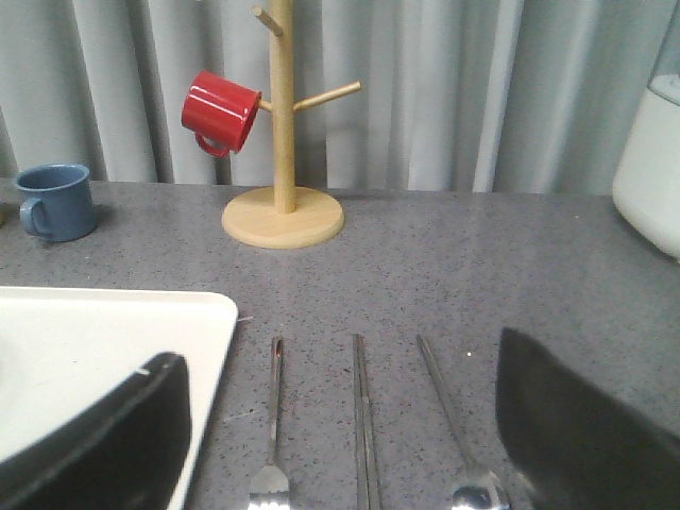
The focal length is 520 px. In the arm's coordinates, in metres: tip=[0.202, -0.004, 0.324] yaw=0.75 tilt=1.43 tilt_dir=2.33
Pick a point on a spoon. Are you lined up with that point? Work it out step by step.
Spoon: pixel (478, 491)
Spot straight below the gripper: below the image
Error right in the image ~ 0.077 m
Error up in the image ~ 0.130 m
Image right, in the arm's axes = (cos(yaw), sin(yaw)) = (cos(0.75), sin(0.75)) = (0.732, 0.682)
Image up, in the arm's axes = (-sin(yaw), cos(yaw)) = (-0.682, 0.732)
Move = error right * image right + error up * image up = 0.077 * (0.732, 0.682) + 0.130 * (-0.682, 0.732) = (-0.032, 0.148) m
Goal = tip + move = (0.202, -0.004) + (-0.032, 0.148) = (0.170, 0.144) m
Distance to move = sqrt((-0.032)**2 + 0.148**2) = 0.151 m
Lined up (within 0.02 m)? 0.151 >= 0.02, so no
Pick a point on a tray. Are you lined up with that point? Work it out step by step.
Tray: pixel (71, 342)
Spot straight below the gripper: below the image
Error right in the image ~ -0.233 m
Error up in the image ~ 0.257 m
Image right, in the arm's axes = (cos(yaw), sin(yaw)) = (cos(0.75), sin(0.75)) = (0.732, 0.682)
Image up, in the arm's axes = (-sin(yaw), cos(yaw)) = (-0.682, 0.732)
Move = error right * image right + error up * image up = -0.233 * (0.732, 0.682) + 0.257 * (-0.682, 0.732) = (-0.346, 0.029) m
Goal = tip + move = (0.202, -0.004) + (-0.346, 0.029) = (-0.144, 0.025) m
Distance to move = sqrt((-0.346)**2 + 0.029**2) = 0.347 m
Lined up (within 0.02 m)? 0.347 >= 0.02, so no
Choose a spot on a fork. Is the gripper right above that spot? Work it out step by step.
Fork: pixel (270, 488)
Spot straight below the gripper: below the image
Error right in the image ~ -0.051 m
Error up in the image ~ 0.117 m
Image right, in the arm's axes = (cos(yaw), sin(yaw)) = (cos(0.75), sin(0.75)) = (0.732, 0.682)
Image up, in the arm's axes = (-sin(yaw), cos(yaw)) = (-0.682, 0.732)
Move = error right * image right + error up * image up = -0.051 * (0.732, 0.682) + 0.117 * (-0.682, 0.732) = (-0.117, 0.051) m
Goal = tip + move = (0.202, -0.004) + (-0.117, 0.051) = (0.085, 0.047) m
Distance to move = sqrt((-0.117)**2 + 0.051**2) = 0.128 m
Lined up (within 0.02 m)? 0.128 >= 0.02, so no
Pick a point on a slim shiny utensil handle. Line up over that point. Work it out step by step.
Slim shiny utensil handle: pixel (277, 342)
Spot straight below the gripper: below the image
Error right in the image ~ -0.063 m
Error up in the image ~ 0.264 m
Image right, in the arm's axes = (cos(yaw), sin(yaw)) = (cos(0.75), sin(0.75)) = (0.732, 0.682)
Image up, in the arm's axes = (-sin(yaw), cos(yaw)) = (-0.682, 0.732)
Move = error right * image right + error up * image up = -0.063 * (0.732, 0.682) + 0.264 * (-0.682, 0.732) = (-0.226, 0.150) m
Goal = tip + move = (0.202, -0.004) + (-0.226, 0.150) = (-0.024, 0.146) m
Distance to move = sqrt((-0.226)**2 + 0.150**2) = 0.271 m
Lined up already (within 0.02 m)? 0.271 >= 0.02, so no
